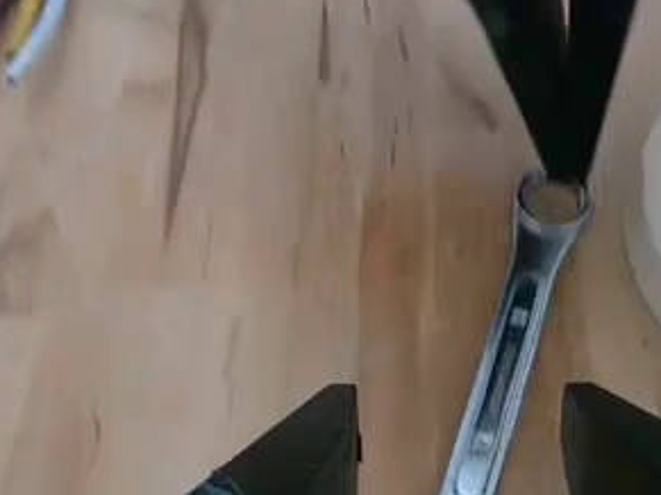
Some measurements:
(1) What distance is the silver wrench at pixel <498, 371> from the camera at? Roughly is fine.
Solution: ~16 centimeters
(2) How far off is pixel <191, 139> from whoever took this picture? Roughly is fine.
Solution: ~21 centimeters
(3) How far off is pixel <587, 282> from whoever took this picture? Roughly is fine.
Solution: ~17 centimeters
